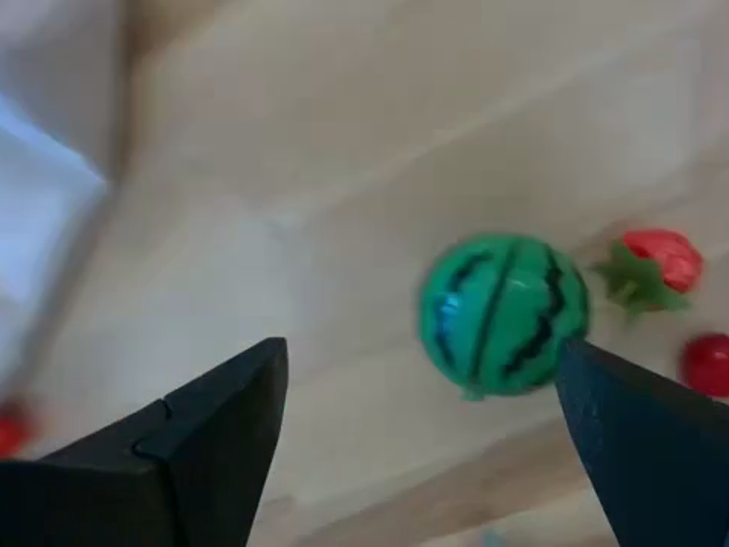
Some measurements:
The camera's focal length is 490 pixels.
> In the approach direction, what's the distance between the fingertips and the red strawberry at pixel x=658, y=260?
7.4cm.
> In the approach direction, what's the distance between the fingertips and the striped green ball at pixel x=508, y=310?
5.0cm.
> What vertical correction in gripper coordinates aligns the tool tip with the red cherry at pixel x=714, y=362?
You'd move 4.4cm down.
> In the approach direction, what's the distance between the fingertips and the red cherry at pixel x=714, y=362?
7.8cm.
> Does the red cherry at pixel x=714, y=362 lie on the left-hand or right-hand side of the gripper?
Confirmed: right.
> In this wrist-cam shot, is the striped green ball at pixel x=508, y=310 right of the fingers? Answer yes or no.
yes
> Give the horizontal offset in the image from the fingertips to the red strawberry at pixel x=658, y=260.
About 8.8cm right.
